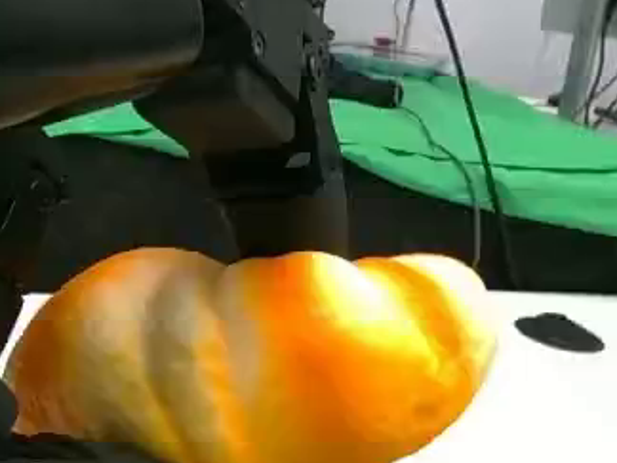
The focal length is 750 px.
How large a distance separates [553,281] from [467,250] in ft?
0.276

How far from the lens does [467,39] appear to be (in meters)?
1.903

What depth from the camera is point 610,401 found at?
0.441 meters

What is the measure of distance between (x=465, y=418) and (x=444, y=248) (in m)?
0.212

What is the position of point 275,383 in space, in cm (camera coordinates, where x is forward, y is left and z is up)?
(11.8, 0.5, -2.4)

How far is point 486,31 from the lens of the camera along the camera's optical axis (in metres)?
1.907

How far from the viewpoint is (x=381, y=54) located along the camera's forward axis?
1486mm

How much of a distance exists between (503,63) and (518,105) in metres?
0.956

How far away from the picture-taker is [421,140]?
2.125 ft

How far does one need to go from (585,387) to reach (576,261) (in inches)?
7.40

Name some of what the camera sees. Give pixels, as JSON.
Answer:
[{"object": "roll", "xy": [252, 364]}]

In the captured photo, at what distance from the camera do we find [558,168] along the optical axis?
638 mm

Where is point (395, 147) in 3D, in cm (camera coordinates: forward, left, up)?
(59.1, -6.4, 6.4)

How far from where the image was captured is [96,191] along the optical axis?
1.650ft

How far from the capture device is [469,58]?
6.294ft
